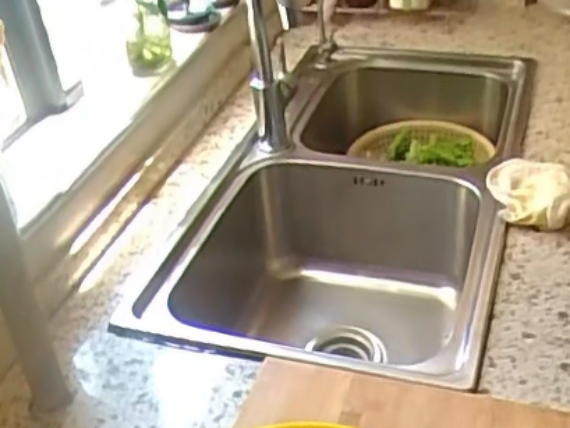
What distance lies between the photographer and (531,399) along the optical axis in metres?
0.727

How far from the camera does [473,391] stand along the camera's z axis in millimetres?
728

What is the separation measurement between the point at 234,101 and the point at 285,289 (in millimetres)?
319

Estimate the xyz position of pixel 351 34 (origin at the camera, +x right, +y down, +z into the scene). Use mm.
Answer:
(122, -327, 1407)

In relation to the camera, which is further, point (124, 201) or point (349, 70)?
point (349, 70)

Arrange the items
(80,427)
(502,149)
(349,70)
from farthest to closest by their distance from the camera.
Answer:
(349,70) > (502,149) > (80,427)

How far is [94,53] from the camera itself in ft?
3.446

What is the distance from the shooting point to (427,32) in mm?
1372

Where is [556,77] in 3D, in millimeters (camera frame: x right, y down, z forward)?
(447, -225, 1263)

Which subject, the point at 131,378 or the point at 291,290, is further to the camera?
the point at 291,290

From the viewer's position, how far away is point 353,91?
55.49 inches

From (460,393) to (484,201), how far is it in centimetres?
33.3

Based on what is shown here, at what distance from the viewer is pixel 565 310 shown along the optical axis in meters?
0.817

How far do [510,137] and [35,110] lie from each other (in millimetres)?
657

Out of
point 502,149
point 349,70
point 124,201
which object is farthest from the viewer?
point 349,70

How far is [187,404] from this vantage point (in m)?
0.748

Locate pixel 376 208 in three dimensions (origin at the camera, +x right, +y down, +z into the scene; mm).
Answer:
(134, -8, 1122)

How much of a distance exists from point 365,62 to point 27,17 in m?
0.635

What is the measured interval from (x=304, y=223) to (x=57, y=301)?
16.28 inches

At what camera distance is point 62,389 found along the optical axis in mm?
772

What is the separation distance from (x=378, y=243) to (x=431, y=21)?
0.443 meters

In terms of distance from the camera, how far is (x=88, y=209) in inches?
36.57

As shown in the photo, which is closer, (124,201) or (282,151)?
(124,201)
